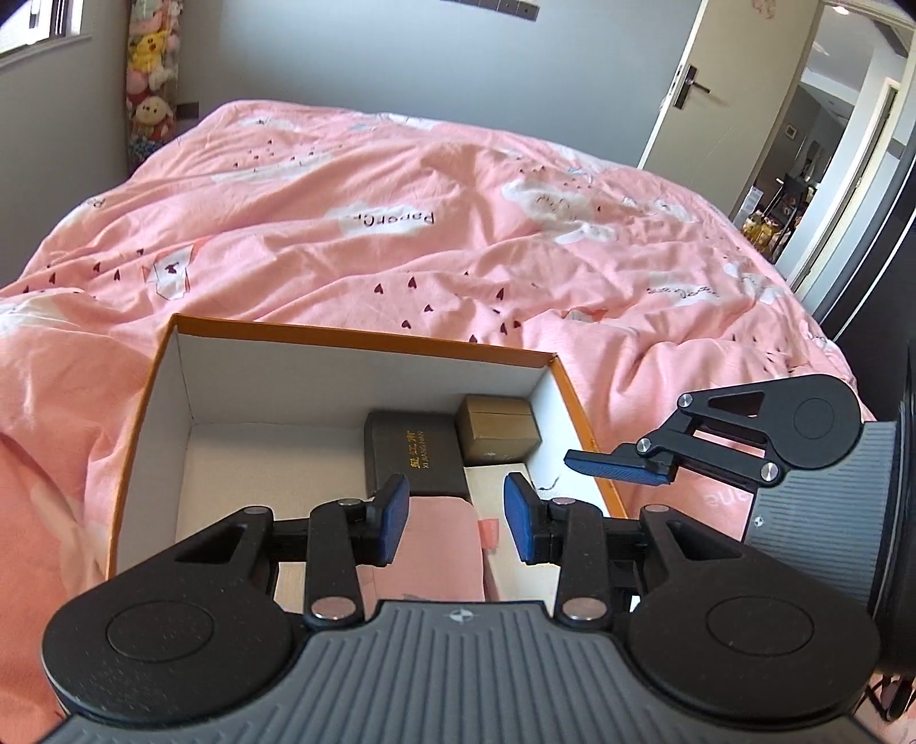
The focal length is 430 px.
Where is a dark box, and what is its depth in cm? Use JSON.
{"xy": [418, 445], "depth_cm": 34.0}
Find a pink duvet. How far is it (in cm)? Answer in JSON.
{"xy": [281, 213], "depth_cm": 54.5}
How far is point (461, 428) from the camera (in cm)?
36.1
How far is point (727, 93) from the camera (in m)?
1.492
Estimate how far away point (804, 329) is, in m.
0.755
